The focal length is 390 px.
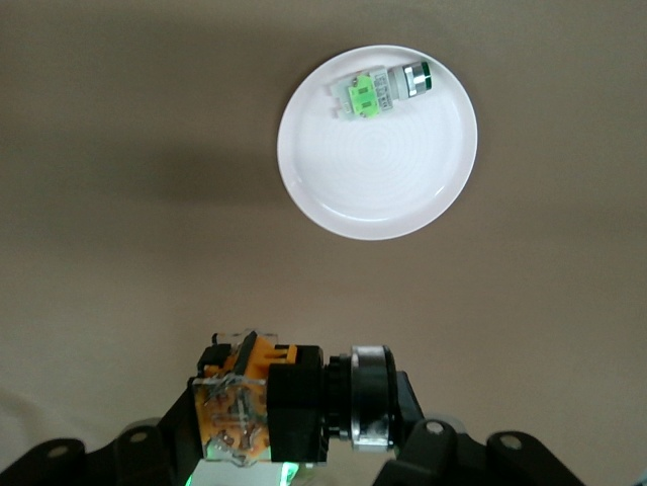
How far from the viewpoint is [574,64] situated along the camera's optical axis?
1.095ft

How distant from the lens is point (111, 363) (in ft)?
1.792

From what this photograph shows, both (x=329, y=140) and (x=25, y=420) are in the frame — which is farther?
(x=25, y=420)

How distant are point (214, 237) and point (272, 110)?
155 mm

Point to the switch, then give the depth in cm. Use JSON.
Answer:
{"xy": [288, 400], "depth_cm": 12.2}

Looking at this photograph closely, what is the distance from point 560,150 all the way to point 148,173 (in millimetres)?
408

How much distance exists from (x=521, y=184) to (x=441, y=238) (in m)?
0.095

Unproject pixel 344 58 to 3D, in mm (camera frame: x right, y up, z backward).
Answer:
(15, 156, -327)

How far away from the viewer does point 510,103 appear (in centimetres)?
35.2

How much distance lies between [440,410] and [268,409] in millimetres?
526

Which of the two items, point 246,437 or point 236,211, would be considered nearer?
point 246,437

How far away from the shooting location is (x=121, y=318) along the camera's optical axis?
0.501 meters

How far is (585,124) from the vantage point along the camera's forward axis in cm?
35.9

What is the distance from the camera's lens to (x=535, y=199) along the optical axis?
39.9 centimetres

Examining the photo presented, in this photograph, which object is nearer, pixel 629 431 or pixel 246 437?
pixel 246 437

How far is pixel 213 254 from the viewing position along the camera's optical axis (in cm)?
44.6

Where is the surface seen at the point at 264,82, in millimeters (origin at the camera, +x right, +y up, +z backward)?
(-55, 145, -350)

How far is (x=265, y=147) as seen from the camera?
38.1 centimetres
